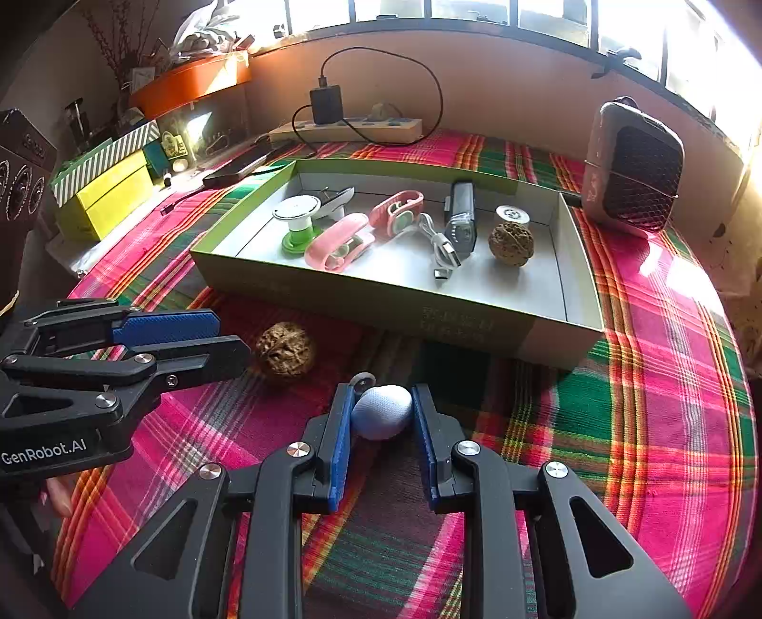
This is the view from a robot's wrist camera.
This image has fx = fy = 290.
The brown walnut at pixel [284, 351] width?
2.8 cm

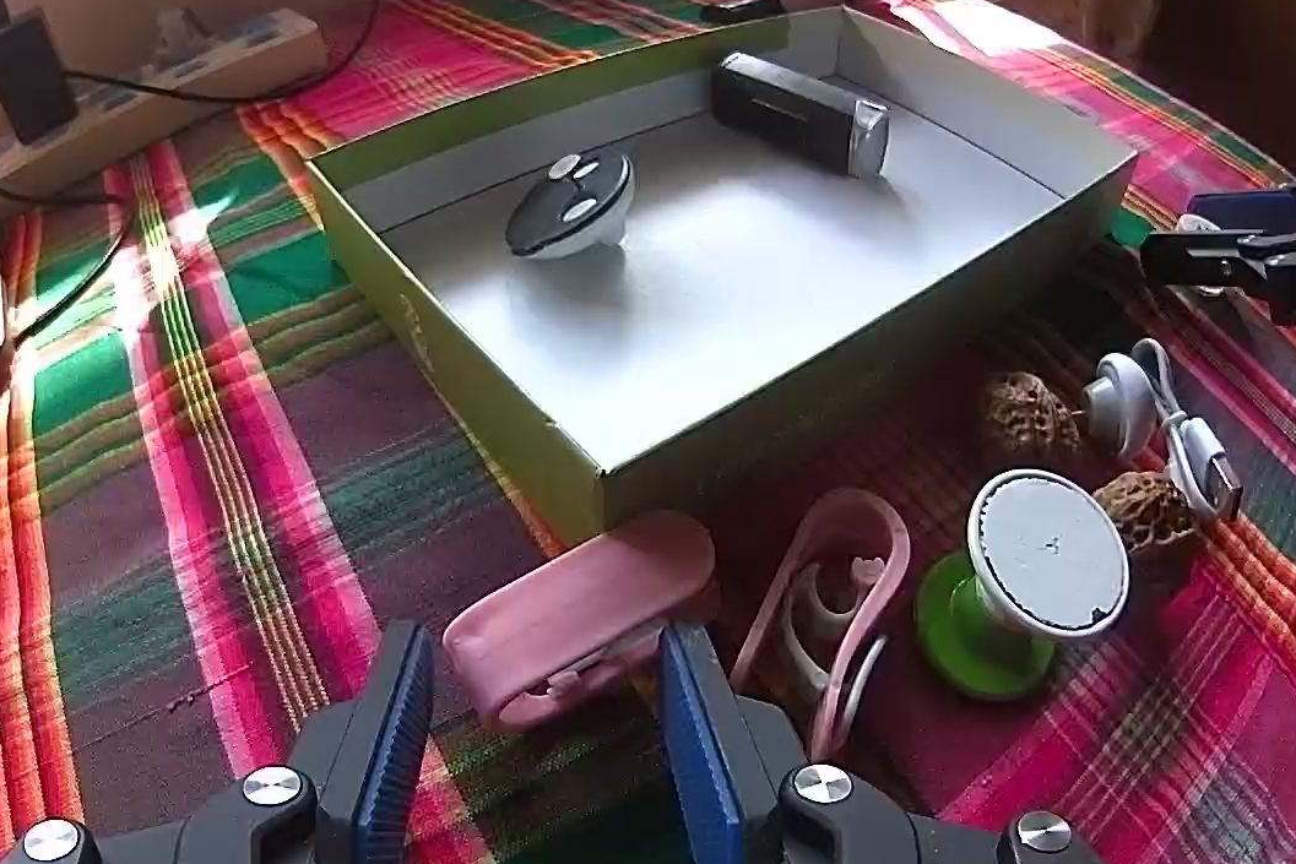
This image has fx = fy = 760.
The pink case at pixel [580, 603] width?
2.3 cm

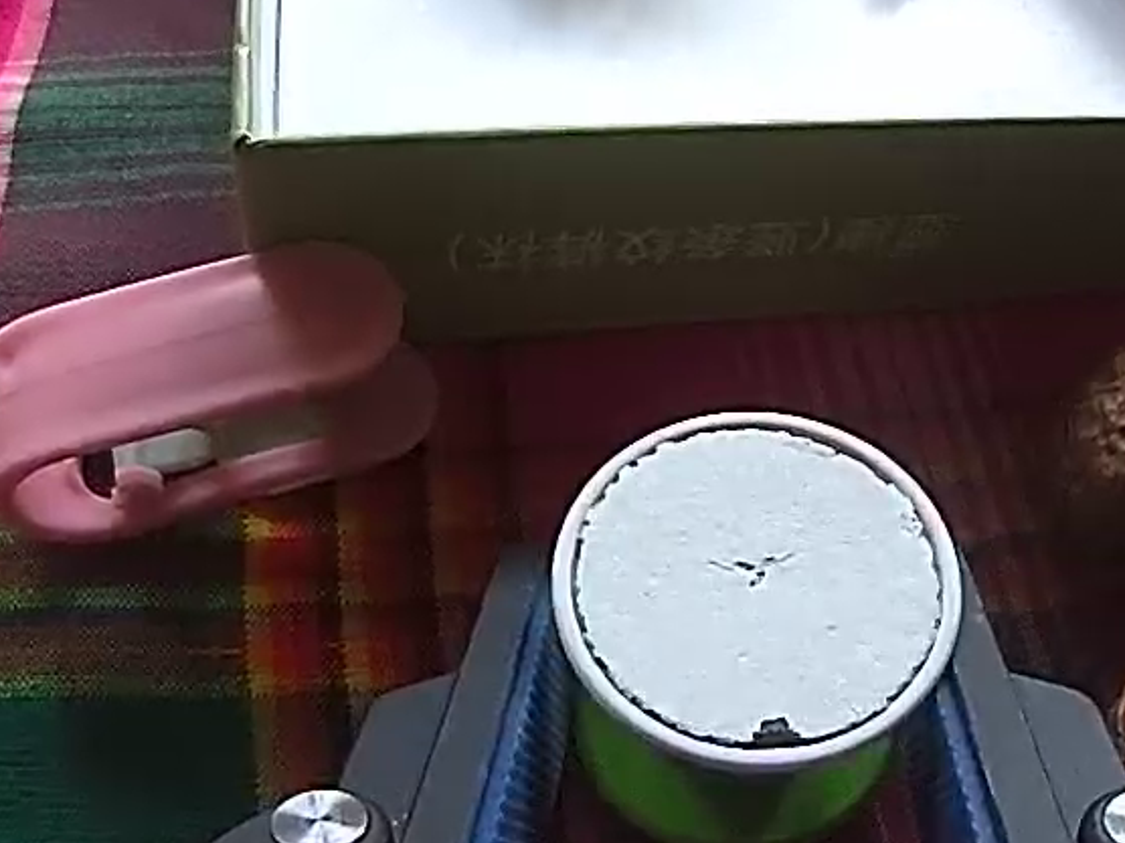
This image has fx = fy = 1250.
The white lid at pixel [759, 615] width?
3.4 cm

